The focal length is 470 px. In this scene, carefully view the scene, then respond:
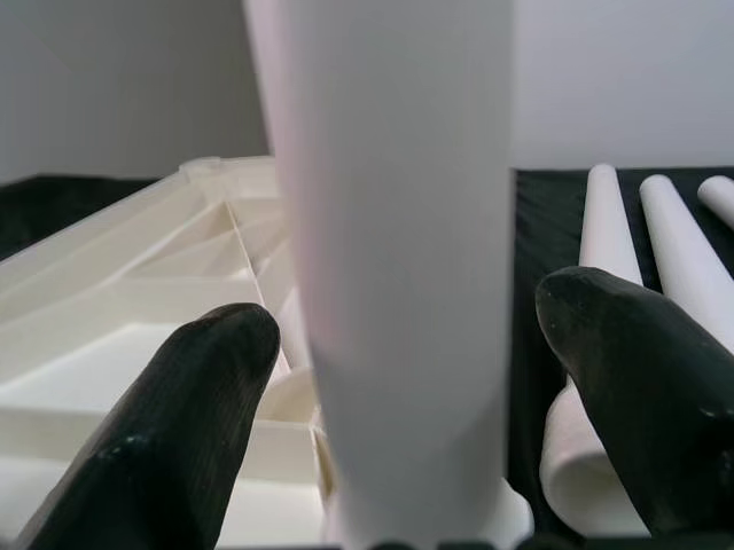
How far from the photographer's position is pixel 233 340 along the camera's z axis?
0.081 metres

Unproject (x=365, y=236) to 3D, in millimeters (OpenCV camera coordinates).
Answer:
(0, -6, 85)

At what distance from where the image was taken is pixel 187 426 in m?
0.062

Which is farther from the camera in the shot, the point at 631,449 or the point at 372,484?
the point at 372,484

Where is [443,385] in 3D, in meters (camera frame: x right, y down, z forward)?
(0.015, 0.023, 0.092)

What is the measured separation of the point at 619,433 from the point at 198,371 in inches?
2.57

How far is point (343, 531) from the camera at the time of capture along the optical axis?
0.114 m

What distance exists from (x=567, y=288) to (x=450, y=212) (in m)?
0.031

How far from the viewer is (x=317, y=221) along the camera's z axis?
0.086 metres

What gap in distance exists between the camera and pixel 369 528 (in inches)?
4.25

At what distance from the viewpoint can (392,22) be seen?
68 mm

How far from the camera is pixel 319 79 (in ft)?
0.245

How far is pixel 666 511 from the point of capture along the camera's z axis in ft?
0.206

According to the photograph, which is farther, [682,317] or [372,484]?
[372,484]

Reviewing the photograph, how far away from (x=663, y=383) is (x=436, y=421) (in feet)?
0.143

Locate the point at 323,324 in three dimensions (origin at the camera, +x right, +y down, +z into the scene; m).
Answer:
(-0.009, 0.011, 0.095)

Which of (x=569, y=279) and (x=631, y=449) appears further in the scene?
(x=569, y=279)

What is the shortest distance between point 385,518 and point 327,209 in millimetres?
71

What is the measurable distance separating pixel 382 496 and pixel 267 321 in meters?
0.047

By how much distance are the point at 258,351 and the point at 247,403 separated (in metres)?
0.011

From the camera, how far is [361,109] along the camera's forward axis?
0.075 m
